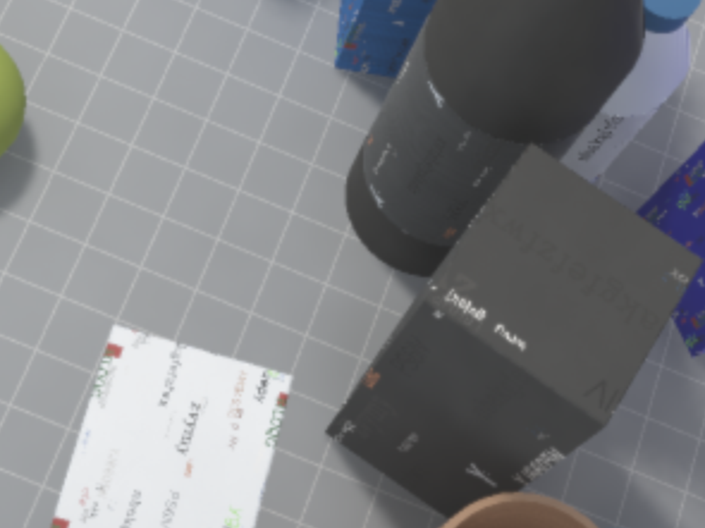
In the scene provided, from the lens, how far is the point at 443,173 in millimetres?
662

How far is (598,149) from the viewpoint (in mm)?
738

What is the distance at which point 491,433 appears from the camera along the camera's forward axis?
0.62 metres

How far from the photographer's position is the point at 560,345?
565 mm

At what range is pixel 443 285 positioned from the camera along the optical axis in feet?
1.85

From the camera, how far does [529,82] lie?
0.58 m

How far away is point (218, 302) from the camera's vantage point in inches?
28.96
